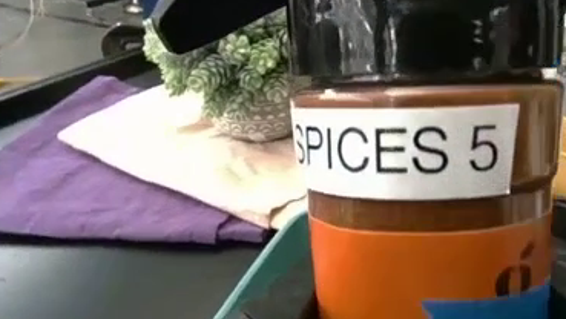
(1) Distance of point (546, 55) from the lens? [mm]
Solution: 66
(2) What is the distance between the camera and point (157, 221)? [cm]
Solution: 34.8
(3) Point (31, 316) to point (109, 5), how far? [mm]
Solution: 4575
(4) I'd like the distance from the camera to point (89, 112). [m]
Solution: 0.487
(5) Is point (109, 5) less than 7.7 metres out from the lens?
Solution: yes
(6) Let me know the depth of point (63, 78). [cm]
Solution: 56.9
